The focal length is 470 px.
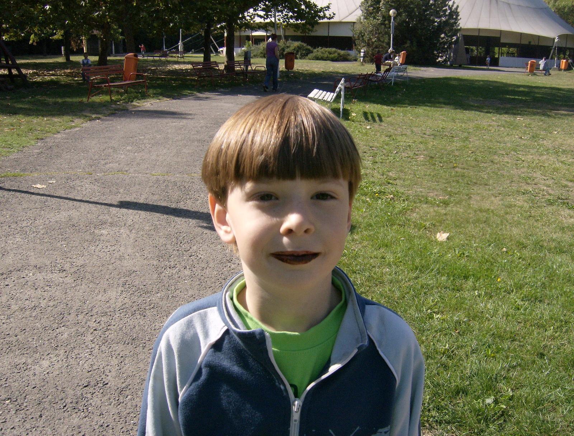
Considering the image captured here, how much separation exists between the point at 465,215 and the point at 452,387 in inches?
129

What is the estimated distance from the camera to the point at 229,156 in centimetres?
140

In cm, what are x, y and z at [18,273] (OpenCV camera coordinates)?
(-232, 48, 410)

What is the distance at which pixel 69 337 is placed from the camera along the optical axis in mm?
3262

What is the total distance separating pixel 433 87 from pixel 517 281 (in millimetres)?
19161

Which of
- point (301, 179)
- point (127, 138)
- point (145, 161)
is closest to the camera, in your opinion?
point (301, 179)

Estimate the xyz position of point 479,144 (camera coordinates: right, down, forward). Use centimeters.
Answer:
(401, -154, 989)

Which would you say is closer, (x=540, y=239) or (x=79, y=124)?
(x=540, y=239)

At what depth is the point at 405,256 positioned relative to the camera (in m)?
4.38

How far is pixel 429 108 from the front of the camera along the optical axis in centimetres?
1474

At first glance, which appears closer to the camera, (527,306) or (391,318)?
(391,318)

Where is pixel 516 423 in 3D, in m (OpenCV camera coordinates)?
(1.21, 1.09, 2.51)

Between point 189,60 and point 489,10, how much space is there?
37.6 meters

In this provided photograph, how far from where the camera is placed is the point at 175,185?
654cm

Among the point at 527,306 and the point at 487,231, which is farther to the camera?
the point at 487,231

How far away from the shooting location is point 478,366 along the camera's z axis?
290 cm

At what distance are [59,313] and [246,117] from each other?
2.82 m

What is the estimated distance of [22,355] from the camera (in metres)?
3.06

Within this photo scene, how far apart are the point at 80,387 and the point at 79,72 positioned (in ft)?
72.4

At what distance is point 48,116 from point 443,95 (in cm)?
1393

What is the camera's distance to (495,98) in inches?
713

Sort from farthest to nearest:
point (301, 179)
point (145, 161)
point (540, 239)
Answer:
point (145, 161) → point (540, 239) → point (301, 179)

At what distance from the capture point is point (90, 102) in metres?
12.9
